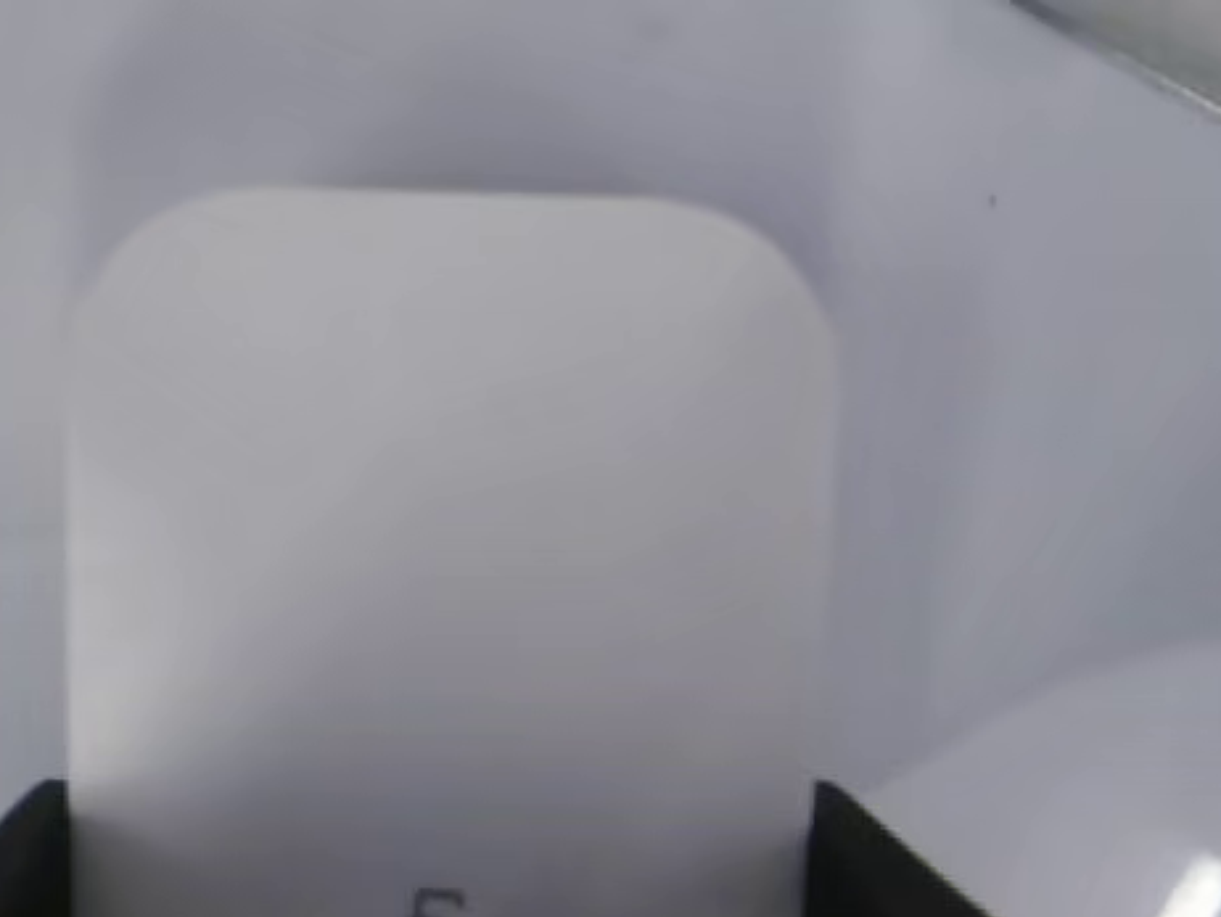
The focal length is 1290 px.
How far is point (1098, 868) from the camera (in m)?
0.136
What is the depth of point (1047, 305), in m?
0.123
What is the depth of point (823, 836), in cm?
10.2
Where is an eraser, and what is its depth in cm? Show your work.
Location: (450, 661)
Edges: (70, 729), (817, 729)
Span in pixels = 817 − 70 = 747 px
Physical span ≈ 6.1 cm
Distance from the camera = focal length × physical span / span in pixels = 1290 × 6.1 / 747 = 10.5 cm
